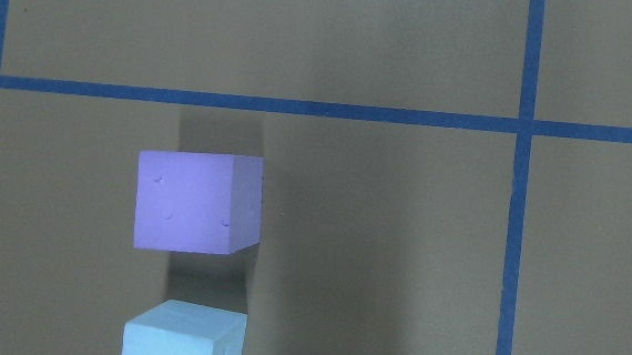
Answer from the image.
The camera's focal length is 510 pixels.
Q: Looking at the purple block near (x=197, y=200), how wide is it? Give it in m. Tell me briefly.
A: To fit around the purple block near (x=197, y=200), the fingers should spread 0.083 meters.
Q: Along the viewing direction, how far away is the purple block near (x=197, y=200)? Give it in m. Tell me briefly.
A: The purple block near (x=197, y=200) appears at a camera distance of 0.316 meters.
